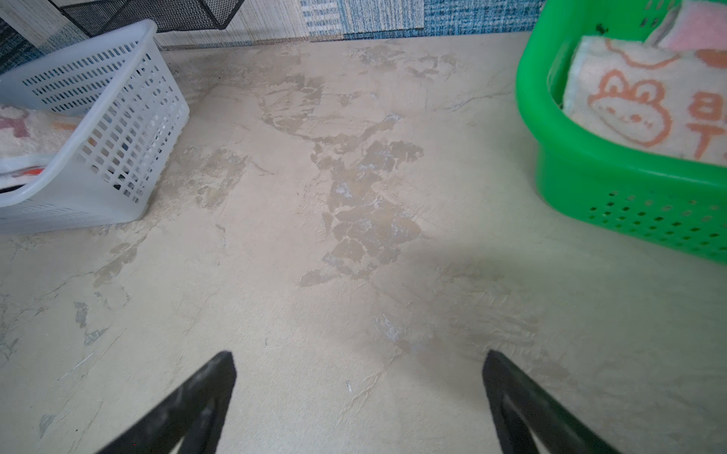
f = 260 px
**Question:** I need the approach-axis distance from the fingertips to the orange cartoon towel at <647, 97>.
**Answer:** 130 mm

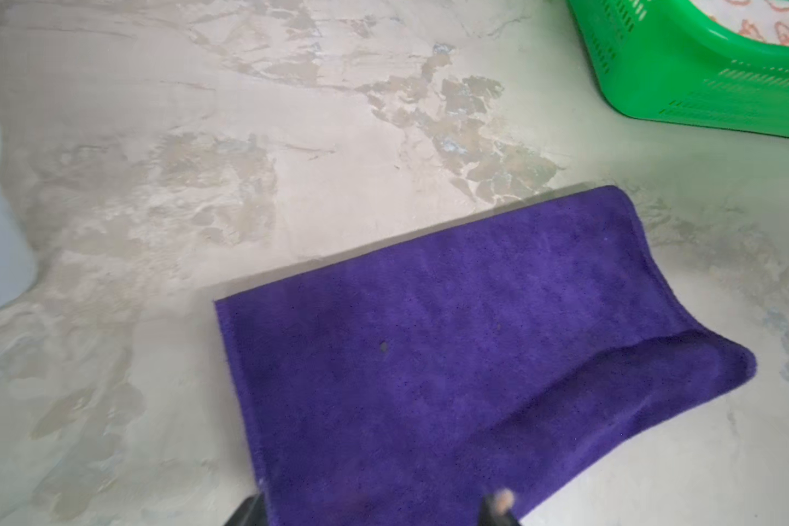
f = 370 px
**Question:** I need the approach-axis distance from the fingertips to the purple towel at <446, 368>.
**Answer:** 107 mm

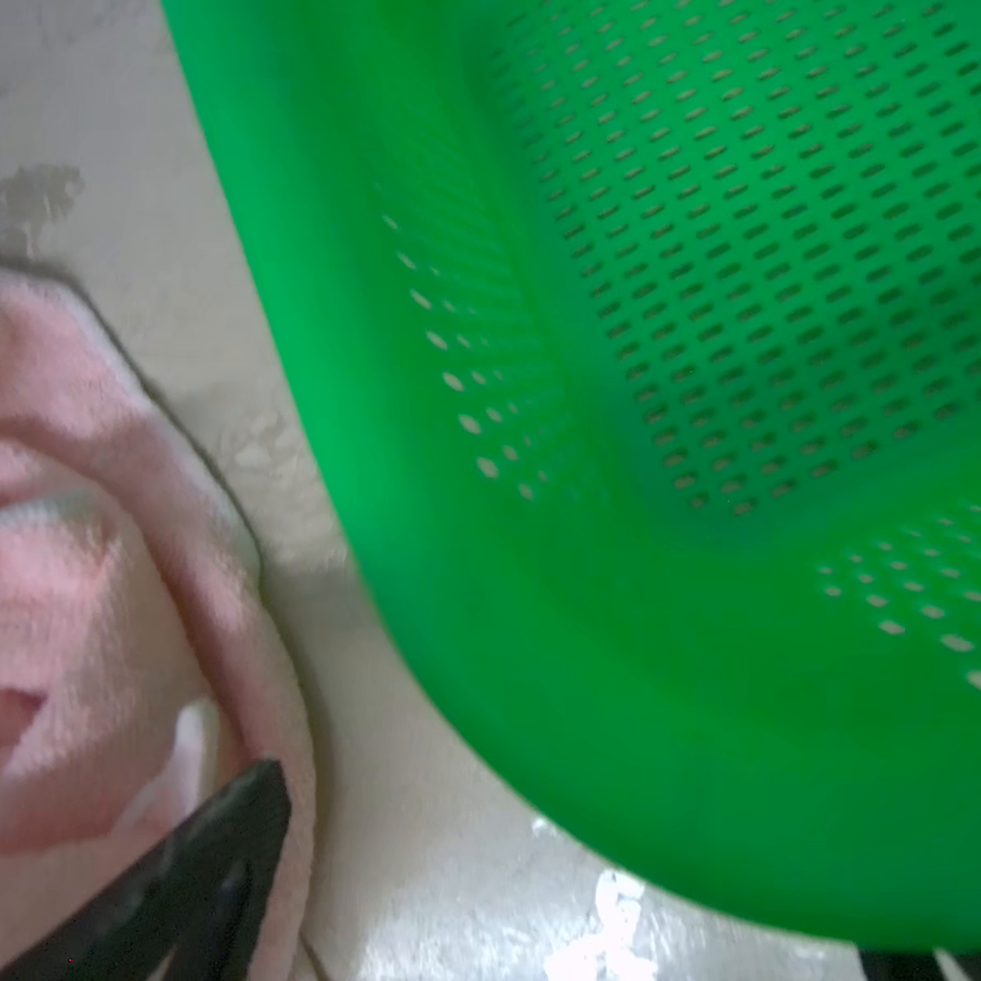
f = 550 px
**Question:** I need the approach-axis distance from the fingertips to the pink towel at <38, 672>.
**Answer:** 53 mm

